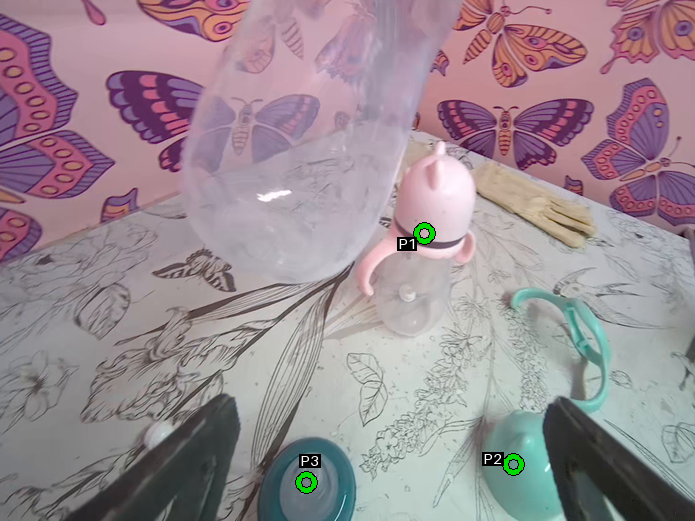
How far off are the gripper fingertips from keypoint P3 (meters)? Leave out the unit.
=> 0.171
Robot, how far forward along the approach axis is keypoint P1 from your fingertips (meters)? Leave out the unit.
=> 0.167
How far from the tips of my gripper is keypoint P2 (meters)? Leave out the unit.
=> 0.196
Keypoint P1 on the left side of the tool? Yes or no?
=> No
